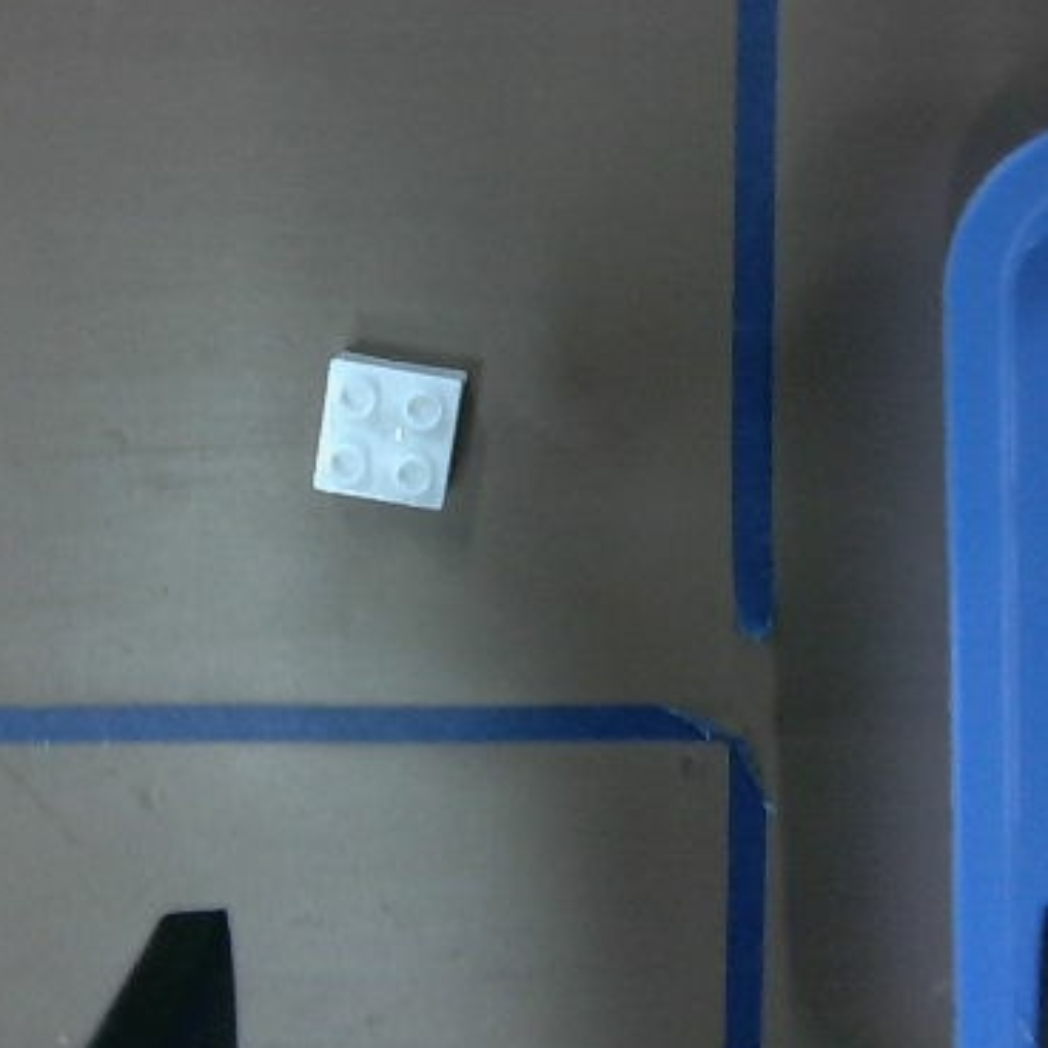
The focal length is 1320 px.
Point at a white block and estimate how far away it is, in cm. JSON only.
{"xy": [391, 414], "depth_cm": 32.2}
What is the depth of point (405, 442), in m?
0.323
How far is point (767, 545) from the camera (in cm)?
33.9
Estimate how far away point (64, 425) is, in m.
0.338
